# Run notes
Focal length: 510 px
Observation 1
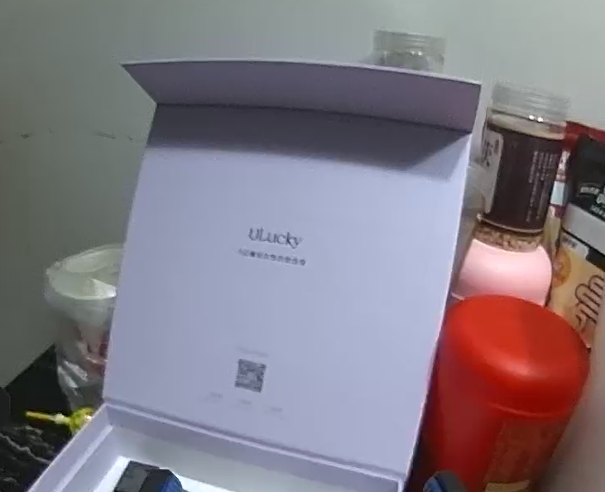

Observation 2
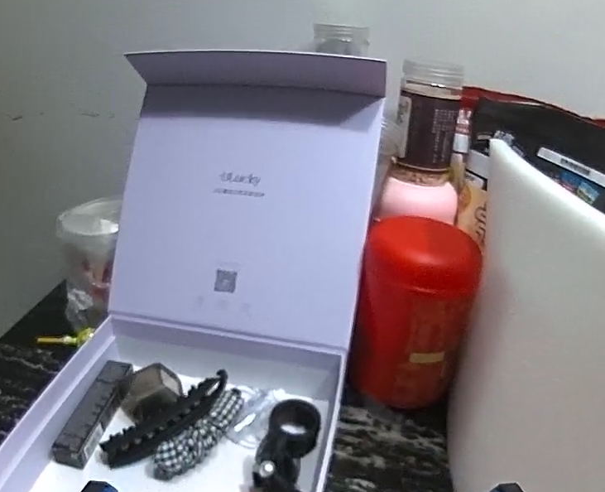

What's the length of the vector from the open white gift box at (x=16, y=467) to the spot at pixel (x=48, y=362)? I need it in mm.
174 millimeters
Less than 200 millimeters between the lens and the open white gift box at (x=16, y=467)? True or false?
False
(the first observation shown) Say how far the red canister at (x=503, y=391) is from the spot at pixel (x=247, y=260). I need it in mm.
176 millimeters
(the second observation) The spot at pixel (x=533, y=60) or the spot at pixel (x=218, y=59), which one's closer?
The spot at pixel (x=218, y=59)
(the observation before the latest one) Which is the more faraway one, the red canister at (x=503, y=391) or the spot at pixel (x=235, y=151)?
The spot at pixel (x=235, y=151)
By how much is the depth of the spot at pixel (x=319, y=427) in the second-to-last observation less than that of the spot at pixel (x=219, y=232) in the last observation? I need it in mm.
133 millimeters
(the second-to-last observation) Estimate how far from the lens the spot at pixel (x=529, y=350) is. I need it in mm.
264 millimeters
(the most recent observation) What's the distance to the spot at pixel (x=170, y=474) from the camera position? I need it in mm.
340 millimeters
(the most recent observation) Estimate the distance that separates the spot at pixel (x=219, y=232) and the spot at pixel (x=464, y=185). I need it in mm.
238 millimeters
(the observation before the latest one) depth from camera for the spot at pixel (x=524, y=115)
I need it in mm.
320 millimeters
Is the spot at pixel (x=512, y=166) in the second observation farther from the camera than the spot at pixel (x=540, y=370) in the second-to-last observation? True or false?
True
